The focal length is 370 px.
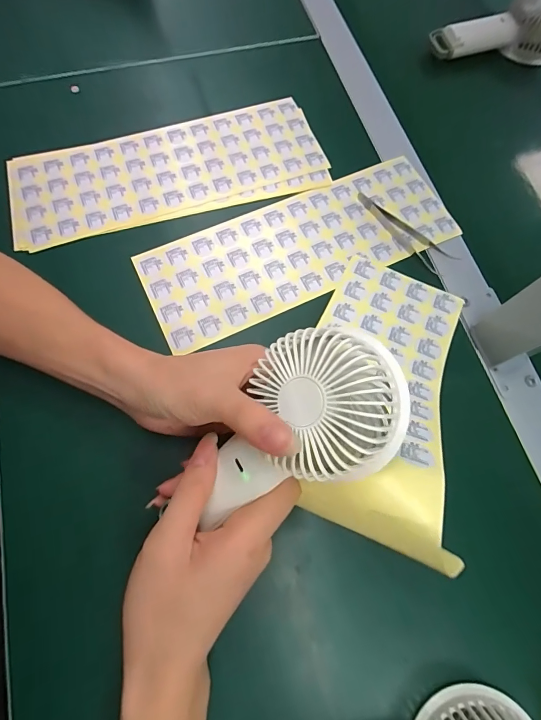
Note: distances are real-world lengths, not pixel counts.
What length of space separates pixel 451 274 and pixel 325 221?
0.426 ft

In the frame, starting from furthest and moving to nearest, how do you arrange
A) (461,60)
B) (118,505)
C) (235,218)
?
(461,60), (235,218), (118,505)

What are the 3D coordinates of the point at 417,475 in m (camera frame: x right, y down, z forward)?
(0.084, 0.065, 0.212)

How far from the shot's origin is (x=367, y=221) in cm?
35.9

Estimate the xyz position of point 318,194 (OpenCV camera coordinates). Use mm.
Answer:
(50, -170, 369)

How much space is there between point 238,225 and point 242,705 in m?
0.385

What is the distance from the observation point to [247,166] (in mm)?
376

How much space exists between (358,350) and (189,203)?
25.5 centimetres

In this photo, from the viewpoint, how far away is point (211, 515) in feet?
0.737

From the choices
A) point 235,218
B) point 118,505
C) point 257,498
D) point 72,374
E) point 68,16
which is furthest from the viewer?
point 68,16

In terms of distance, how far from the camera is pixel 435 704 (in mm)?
250

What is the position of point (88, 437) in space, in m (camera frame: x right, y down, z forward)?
(-0.154, 0.064, 0.325)

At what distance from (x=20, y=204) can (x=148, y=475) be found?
0.283 metres

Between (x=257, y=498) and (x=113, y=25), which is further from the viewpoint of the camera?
(x=113, y=25)

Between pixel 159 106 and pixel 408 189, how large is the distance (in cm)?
29.6

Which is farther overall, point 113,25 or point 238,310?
point 113,25

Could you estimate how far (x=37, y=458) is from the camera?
1.034 ft

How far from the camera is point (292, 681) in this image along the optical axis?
27.7 centimetres

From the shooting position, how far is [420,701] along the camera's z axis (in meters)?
0.254

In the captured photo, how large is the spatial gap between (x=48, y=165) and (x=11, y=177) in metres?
0.038

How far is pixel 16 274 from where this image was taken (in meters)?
0.285

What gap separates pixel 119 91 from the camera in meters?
0.410

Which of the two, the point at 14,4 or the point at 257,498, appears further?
the point at 14,4
